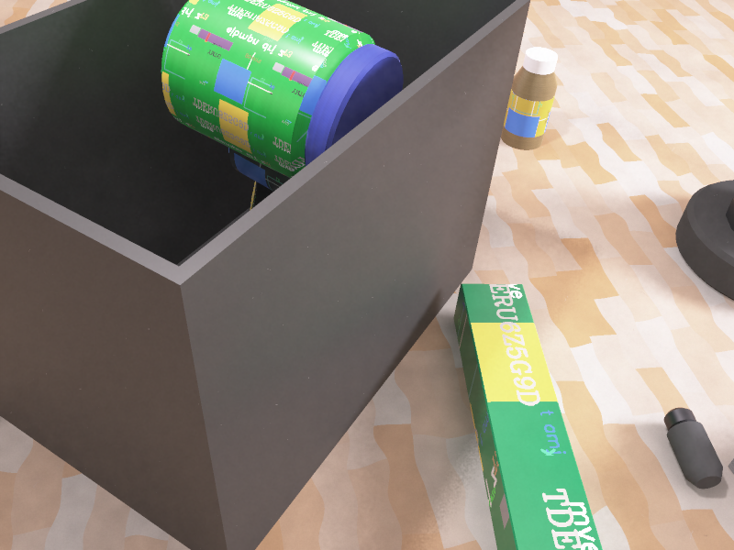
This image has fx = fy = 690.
I want to know how far the bottle at (530, 100) is from the camera. Roughly is fine. Reply in plain English. -> That's 66 cm.
Between the plug at (693, 448) and point (275, 415), which is nearer the lens? Reply in plain English. -> Point (275, 415) is closer to the camera.
Which of the jar at (272, 78) and point (449, 488) is the camera farther from? Reply in plain English. -> It would be point (449, 488).
Give me the depth of point (465, 155). Roughly is fine. Reply in plain English. -> Depth: 43 cm.
please estimate depth for point (113, 485)
Roughly is fine. Reply in plain English. -> It's roughly 39 cm from the lens.
Does the camera see point (339, 186) from a shorter distance than point (417, 170)? Write 1 for yes and 0 for no. -> 1
i need the depth for point (462, 251)
Roughly is fine. Reply in plain English. -> It's 52 cm away.
Could you work out the distance between point (417, 170) and the bottle at (530, 100)? Roughly is fine. Reply in plain English. -> The distance is about 34 cm.
